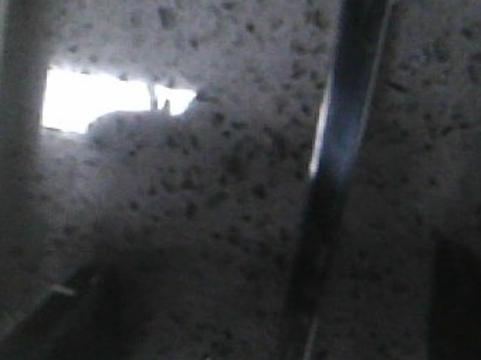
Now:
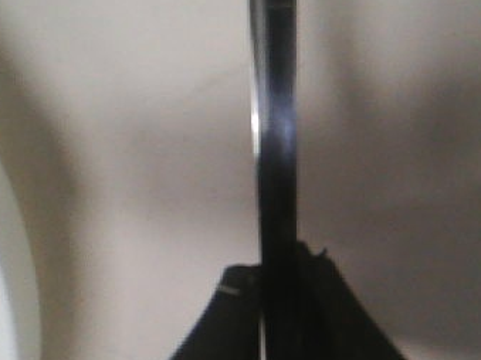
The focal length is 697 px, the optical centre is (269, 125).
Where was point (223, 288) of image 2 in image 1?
on the gripper
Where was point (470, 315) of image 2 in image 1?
out of view
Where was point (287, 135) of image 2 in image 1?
moved
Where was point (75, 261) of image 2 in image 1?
out of view
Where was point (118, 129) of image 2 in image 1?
out of view
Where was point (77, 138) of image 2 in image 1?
out of view
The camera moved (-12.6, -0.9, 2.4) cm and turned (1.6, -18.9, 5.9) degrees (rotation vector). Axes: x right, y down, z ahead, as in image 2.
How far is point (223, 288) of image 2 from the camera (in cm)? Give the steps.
In image 1: it moves with the camera, so can't triangulate
Depth by eye ≈ 10.2 cm
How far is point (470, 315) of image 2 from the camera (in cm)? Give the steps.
In image 1: out of view, so can't triangulate
Depth by eye ≈ 13.2 cm
